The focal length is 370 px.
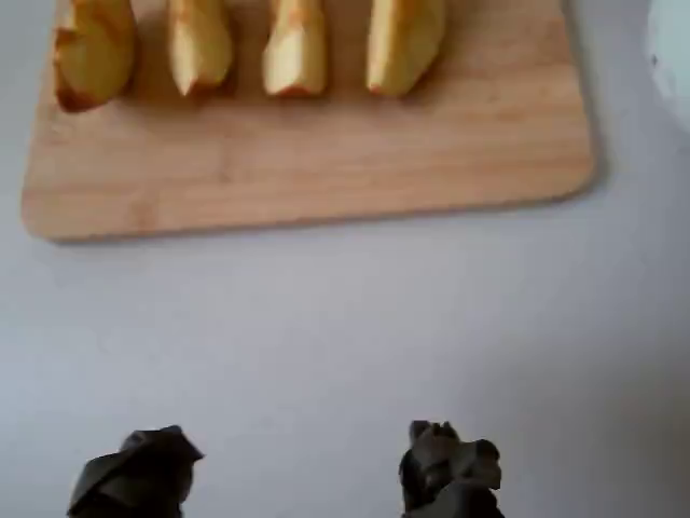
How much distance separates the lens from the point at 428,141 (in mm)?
186

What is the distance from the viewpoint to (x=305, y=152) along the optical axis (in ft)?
0.63

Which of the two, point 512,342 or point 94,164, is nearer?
point 512,342

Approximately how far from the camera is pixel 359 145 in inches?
7.46

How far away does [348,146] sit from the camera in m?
0.19

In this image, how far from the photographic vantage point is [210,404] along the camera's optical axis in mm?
164

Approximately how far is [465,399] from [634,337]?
7.5 cm

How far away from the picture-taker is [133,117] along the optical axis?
21.0 centimetres

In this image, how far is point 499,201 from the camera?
0.17 m

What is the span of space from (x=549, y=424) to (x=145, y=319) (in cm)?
18.0

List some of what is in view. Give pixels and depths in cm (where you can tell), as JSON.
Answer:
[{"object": "slice", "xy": [404, 43]}, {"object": "bowl", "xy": [674, 43]}, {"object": "board", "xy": [323, 163], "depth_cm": 18.9}]

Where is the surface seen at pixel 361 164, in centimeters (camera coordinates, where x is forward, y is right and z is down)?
(18.6, 2.3, -5.9)

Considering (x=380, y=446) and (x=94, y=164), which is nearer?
(x=380, y=446)

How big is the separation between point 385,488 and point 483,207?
0.428ft

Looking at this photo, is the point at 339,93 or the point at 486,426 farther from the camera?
the point at 339,93

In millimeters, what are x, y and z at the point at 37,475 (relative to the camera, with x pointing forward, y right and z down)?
(165, -123, 85)

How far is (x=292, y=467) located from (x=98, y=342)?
0.352 feet

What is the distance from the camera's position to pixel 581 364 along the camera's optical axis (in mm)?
152
